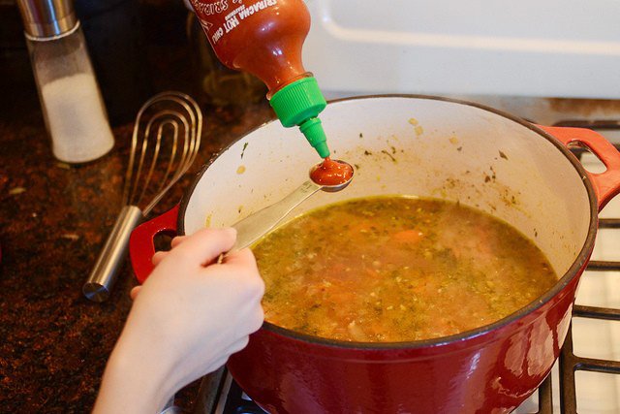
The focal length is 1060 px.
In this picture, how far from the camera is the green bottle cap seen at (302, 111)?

That's 67.8 centimeters.

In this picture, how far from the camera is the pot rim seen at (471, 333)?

That's 59.7 centimeters.

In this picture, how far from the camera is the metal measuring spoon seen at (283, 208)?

That's 70.9 centimeters.

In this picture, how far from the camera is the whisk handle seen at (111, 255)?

That's 84.3 centimeters.

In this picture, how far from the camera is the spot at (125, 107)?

That's 100.3 centimeters.

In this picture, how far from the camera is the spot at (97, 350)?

That's 79.1 centimeters.

